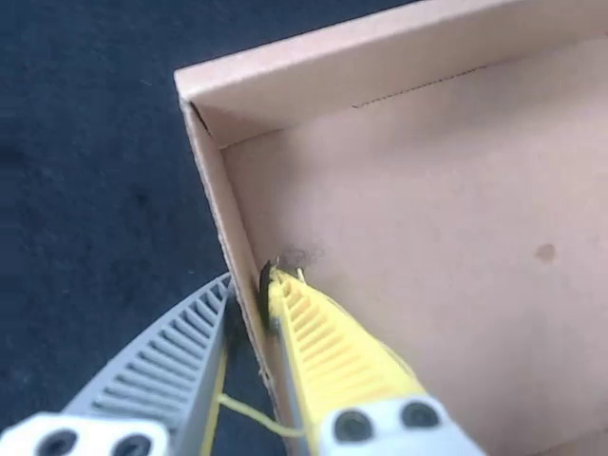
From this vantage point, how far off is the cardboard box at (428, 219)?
Approximately 6.6 in.

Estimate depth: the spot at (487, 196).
Its depth is about 6.7 in.

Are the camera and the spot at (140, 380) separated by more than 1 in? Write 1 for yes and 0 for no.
1

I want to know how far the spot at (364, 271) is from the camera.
6.5 in from the camera.

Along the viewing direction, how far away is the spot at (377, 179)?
6.6 in or so.

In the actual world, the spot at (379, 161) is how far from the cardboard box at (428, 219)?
About 1.2 in apart.

